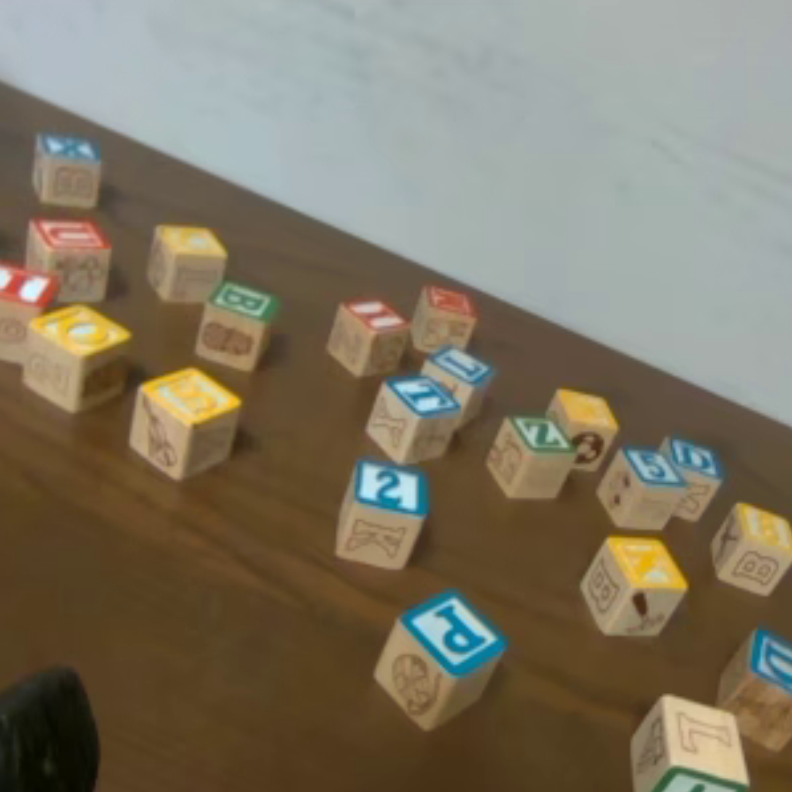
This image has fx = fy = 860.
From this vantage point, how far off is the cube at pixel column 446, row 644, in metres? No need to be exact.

The depth is 0.29 metres.

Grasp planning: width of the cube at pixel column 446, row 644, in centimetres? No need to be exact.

The cube at pixel column 446, row 644: about 4 centimetres.

